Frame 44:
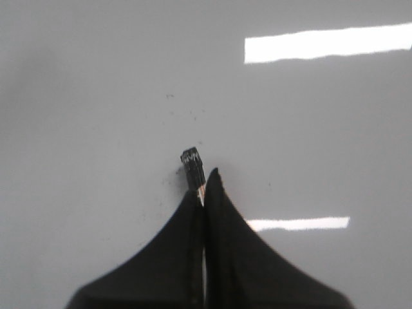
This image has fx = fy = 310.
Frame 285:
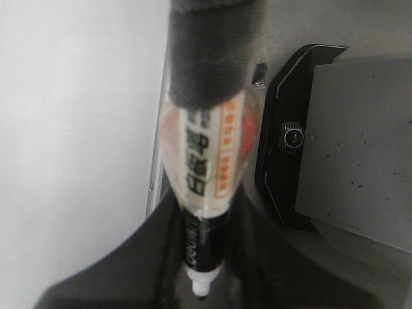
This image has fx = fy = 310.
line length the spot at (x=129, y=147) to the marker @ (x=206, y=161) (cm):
22.8
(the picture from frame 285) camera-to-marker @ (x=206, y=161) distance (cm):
8.8
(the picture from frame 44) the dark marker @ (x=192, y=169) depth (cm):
35.0
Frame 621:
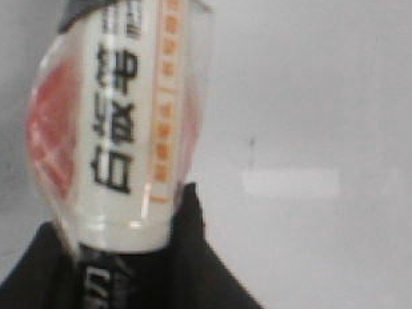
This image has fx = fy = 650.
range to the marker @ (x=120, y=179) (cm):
9.7
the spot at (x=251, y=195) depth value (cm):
16.9
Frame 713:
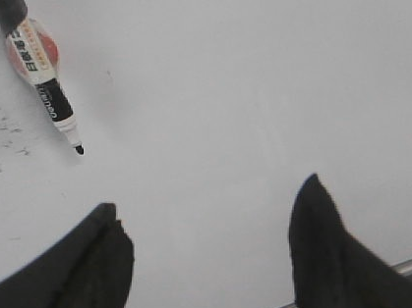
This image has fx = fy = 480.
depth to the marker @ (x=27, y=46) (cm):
29.1
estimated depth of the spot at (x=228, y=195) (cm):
40.1
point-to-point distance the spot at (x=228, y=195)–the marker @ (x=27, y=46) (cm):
19.5
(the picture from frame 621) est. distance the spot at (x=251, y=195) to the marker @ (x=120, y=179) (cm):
7.5
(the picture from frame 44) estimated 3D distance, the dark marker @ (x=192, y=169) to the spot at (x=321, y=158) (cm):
14.4
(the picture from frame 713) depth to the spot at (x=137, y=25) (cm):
32.7
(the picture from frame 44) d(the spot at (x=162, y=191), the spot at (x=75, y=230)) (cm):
10.1
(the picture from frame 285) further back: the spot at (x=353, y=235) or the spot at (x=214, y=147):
spot at (x=353, y=235)
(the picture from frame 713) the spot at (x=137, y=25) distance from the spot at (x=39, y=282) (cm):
26.8
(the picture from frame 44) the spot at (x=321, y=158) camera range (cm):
35.3
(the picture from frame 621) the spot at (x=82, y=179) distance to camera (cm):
9.9
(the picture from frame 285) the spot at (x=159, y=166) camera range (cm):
33.6
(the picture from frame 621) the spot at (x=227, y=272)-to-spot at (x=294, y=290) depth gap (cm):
9.1
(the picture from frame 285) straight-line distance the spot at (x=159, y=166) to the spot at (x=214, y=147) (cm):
25.7
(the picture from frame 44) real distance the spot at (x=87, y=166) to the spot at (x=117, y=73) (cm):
12.1
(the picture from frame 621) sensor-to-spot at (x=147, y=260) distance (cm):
10.1
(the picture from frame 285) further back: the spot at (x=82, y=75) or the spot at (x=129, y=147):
spot at (x=129, y=147)
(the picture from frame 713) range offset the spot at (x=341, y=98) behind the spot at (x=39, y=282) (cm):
30.9
